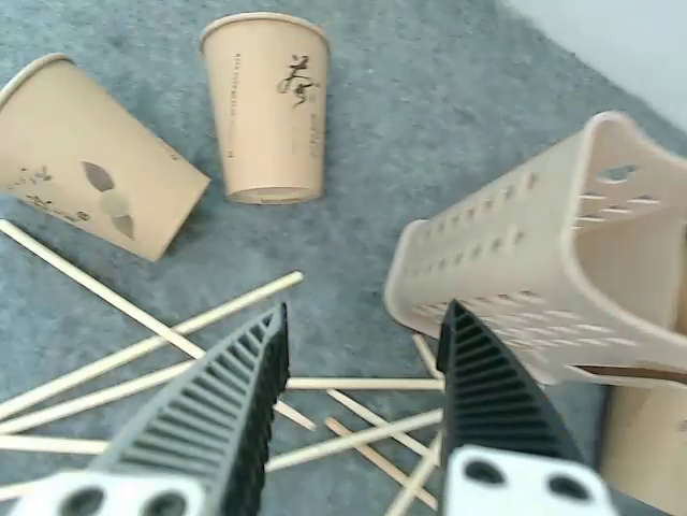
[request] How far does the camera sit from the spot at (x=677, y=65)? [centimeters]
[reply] 39.8 cm
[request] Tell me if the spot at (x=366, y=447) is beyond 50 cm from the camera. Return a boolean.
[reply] false
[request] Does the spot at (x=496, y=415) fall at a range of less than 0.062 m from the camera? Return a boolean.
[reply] false
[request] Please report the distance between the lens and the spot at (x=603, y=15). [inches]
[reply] 15.2 in
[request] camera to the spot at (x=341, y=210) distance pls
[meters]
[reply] 0.309 m
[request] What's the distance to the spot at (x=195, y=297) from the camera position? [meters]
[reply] 0.273 m
